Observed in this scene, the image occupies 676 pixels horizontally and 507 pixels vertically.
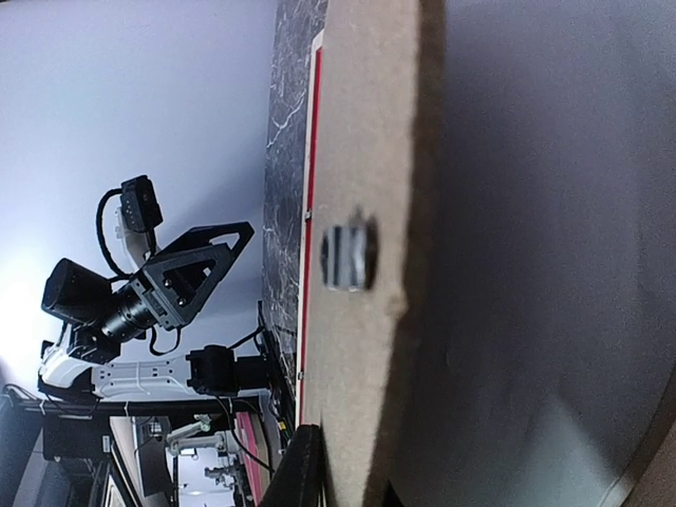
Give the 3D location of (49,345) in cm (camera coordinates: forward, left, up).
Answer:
(47.0, 47.0, -15.4)

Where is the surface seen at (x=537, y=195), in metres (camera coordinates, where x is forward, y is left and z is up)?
(0.112, -0.074, 0.021)

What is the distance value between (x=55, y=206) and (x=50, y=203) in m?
0.015

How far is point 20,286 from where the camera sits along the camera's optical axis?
0.628m

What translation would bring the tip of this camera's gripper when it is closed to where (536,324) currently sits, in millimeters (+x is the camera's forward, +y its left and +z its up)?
(20, -74, 27)

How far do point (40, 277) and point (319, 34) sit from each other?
76.6 cm

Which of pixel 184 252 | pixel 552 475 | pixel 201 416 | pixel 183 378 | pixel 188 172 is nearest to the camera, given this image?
pixel 552 475

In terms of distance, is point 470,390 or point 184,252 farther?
point 184,252

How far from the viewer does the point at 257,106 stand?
0.689 m

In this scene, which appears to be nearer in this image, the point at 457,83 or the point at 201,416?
the point at 457,83

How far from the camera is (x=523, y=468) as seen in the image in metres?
0.111

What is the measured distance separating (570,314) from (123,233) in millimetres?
356

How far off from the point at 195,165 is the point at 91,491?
5351mm

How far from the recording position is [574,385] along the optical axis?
9.5 cm

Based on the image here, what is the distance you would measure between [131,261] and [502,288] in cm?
32.8

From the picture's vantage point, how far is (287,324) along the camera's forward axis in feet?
1.693

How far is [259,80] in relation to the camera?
67.5cm

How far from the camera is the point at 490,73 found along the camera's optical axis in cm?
12.7

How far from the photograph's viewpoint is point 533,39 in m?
0.102

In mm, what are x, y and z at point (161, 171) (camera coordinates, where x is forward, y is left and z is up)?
(673, 342, 168)

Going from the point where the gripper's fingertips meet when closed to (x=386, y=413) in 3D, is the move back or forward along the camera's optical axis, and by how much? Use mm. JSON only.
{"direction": "back", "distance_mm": 49}

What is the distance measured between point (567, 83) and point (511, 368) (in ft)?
0.347

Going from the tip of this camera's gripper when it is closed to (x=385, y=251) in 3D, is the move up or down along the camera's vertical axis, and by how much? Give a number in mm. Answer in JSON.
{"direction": "up", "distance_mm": 52}

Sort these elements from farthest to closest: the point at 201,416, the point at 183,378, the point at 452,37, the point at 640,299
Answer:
the point at 201,416, the point at 183,378, the point at 452,37, the point at 640,299

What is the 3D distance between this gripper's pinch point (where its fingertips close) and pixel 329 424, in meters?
0.028

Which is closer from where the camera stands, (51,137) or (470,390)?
(470,390)

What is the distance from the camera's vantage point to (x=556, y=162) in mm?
103
